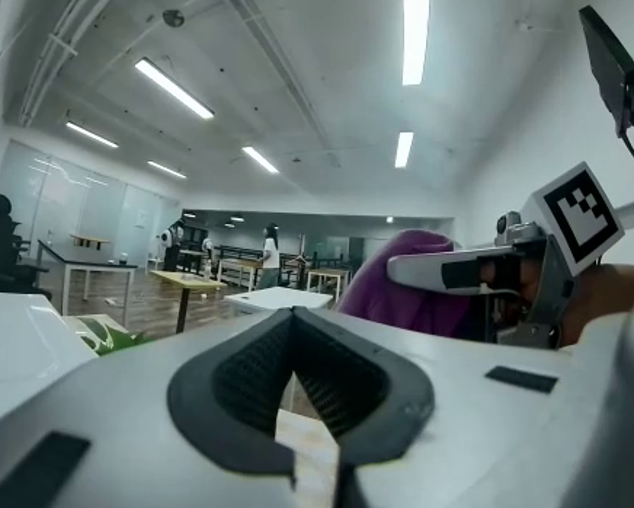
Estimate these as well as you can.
distance from camera to the spot at pixel (98, 220)? Measure in feet. Tell me briefly. -> The depth is 12 ft.
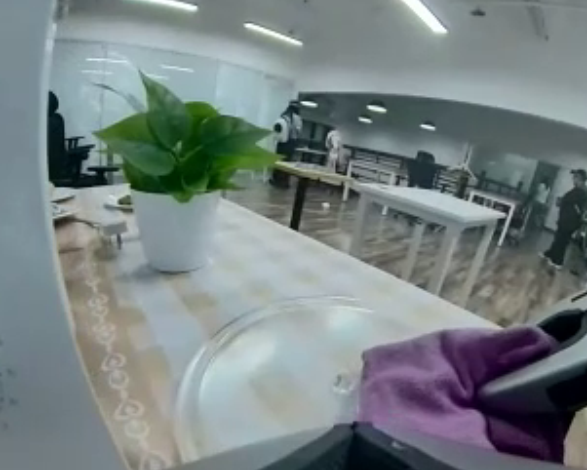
distance from camera to the spot at pixel (428, 197)? Measure in feet. Tell me briefly. -> The depth is 5 ft.
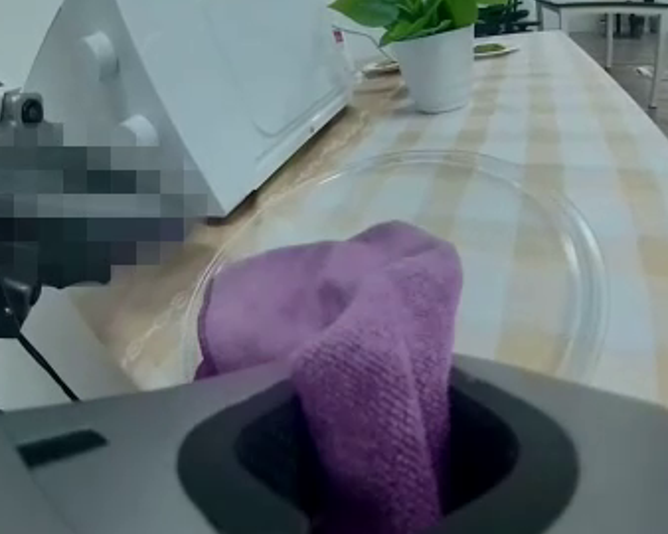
distance from camera to the spot at pixel (333, 177)? Measure in feet. Tell me briefly. -> The depth is 1 ft.
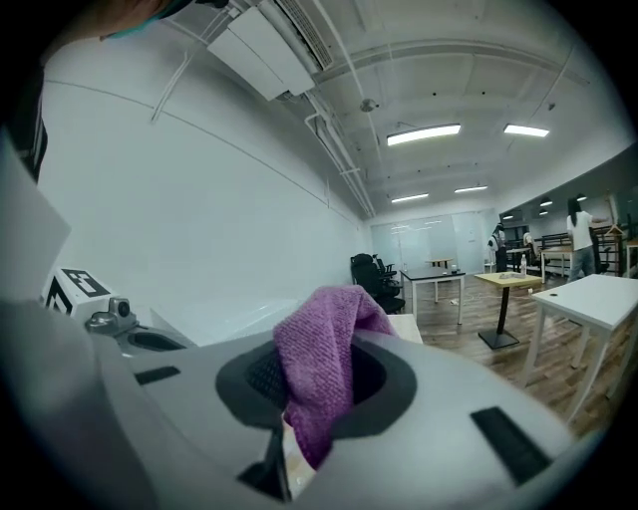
distance from camera to the spot at pixel (444, 239)? Measure in feet. Tell me briefly. -> The depth is 14 ft.
